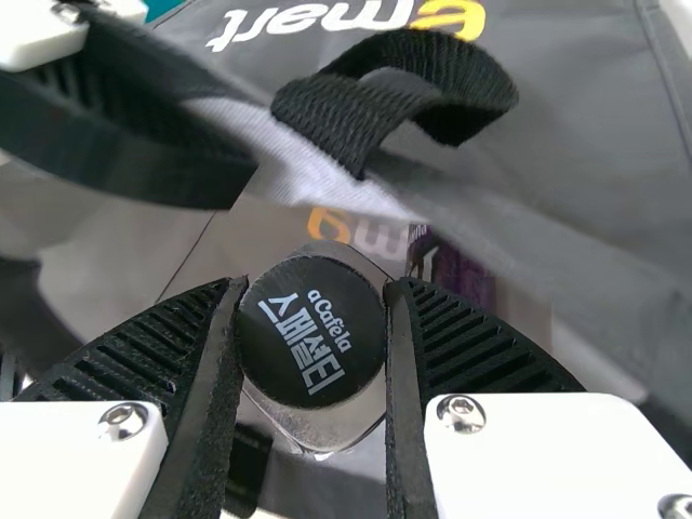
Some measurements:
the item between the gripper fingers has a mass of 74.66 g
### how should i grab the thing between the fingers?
grip it firmly from both sides

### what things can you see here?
a container with a black cap, a grey emart bag with a black strap loop, something purple inside the bag, and the gripper's black and white fingers.

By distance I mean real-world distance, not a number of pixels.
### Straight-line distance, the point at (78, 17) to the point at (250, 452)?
about 6.8 inches

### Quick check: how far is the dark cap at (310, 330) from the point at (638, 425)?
about 2.6 inches

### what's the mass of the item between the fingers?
its mass is 74.66 g.

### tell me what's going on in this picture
a gripper with ribbed black fingers is holding a black-capped container at the opening of a grey emart bag.

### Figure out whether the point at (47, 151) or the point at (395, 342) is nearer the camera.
the point at (395, 342)

